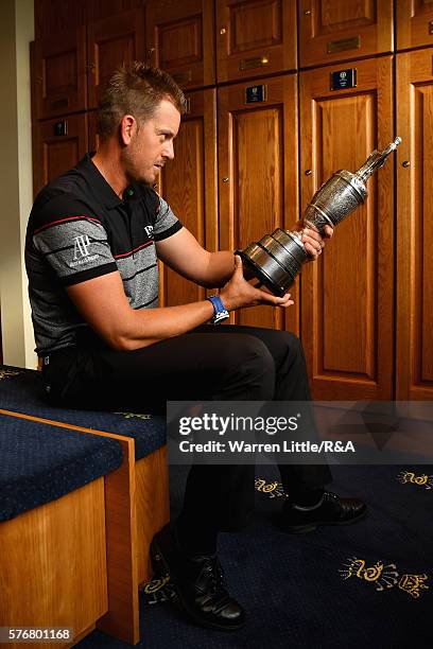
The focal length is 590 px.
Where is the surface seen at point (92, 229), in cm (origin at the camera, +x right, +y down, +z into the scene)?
(-29, -22, 137)

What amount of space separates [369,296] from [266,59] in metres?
1.11

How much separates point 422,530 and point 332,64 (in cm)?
180

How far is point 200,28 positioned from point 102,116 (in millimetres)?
1445

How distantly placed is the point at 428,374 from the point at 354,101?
1129mm

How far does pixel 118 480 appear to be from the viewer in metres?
1.19

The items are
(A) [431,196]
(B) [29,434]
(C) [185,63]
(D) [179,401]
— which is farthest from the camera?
(C) [185,63]

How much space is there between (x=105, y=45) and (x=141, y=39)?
264 mm

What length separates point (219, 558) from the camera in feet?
5.11

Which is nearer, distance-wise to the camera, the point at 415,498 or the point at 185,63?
the point at 415,498

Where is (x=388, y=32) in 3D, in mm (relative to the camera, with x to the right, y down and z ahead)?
(664, -1126, 2287)

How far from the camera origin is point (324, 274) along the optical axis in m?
2.52

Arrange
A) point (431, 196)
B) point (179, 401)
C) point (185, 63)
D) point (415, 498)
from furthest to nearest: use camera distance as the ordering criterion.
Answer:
point (185, 63) → point (431, 196) → point (415, 498) → point (179, 401)

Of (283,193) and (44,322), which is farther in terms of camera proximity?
(283,193)

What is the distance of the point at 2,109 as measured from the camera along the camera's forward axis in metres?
3.40

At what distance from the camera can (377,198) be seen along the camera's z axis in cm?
238

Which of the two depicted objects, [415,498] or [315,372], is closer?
[415,498]

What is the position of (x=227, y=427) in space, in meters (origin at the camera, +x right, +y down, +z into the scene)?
(0.03, 0.24, 1.39)

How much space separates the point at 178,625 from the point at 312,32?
225 cm

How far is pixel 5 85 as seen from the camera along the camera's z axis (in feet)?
11.1

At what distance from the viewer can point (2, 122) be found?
11.2 ft

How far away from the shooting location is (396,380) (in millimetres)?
2377

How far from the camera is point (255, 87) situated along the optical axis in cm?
260
